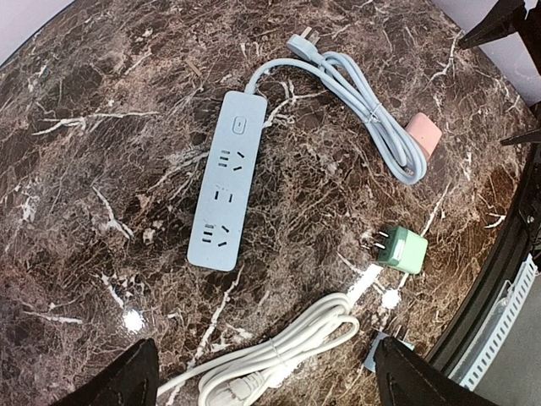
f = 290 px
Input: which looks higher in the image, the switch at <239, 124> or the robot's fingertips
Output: The switch at <239, 124>
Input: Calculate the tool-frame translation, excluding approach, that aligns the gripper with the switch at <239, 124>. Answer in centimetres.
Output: 2.6 centimetres left; 4.6 centimetres up
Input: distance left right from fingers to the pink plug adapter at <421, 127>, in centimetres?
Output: 18.1 centimetres right
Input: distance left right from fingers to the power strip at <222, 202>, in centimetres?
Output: 4.0 centimetres left
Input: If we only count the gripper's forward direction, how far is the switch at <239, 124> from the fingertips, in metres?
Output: About 0.214 metres
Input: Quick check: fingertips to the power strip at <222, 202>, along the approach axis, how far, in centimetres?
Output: About 17.4 centimetres
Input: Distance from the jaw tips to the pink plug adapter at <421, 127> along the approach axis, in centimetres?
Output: About 24.7 centimetres
